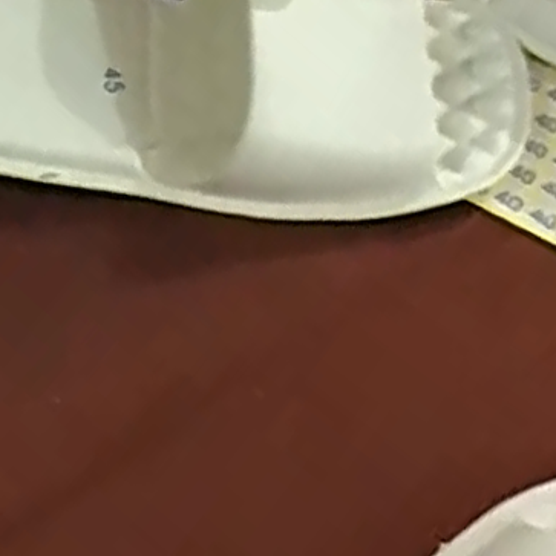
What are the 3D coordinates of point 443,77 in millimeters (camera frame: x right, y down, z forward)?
(63, -76, 360)

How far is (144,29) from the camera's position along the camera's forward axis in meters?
0.340

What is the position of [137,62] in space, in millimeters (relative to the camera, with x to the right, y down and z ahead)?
(-50, -77, 331)

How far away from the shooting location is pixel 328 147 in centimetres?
31.5

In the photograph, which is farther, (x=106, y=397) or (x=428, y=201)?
(x=428, y=201)

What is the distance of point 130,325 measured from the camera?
0.311 m

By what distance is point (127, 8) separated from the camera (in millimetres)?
344

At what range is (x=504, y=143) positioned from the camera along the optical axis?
0.351 metres

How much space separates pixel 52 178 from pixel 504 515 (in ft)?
0.587

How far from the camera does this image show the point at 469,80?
360mm

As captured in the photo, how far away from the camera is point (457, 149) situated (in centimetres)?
34.8

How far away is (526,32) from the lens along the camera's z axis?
0.379 meters

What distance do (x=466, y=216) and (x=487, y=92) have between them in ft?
0.164

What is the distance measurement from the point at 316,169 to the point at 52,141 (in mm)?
88

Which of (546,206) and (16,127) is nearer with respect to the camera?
(16,127)

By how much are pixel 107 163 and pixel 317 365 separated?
9.8 cm

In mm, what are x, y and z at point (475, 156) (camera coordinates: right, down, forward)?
(72, -44, 345)

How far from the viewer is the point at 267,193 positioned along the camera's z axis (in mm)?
318

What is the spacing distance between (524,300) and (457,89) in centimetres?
8.5

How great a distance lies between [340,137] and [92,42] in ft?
0.307

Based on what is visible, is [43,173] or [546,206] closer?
[43,173]
